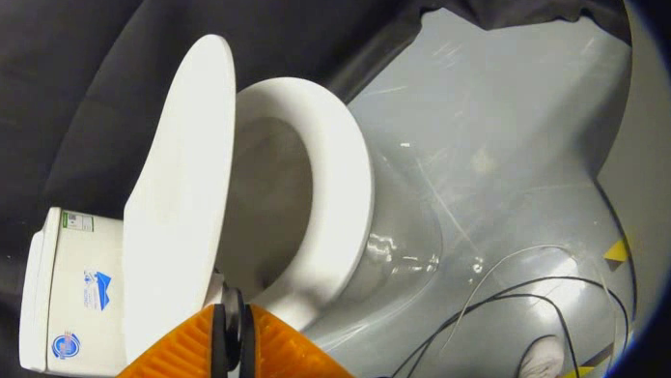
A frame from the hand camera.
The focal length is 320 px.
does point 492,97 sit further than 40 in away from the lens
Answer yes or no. No
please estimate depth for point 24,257 25.1 in
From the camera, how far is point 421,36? 31.2 in
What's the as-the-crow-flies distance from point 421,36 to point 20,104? 41.0 in
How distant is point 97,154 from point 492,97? 37.1 in
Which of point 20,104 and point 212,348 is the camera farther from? Point 20,104
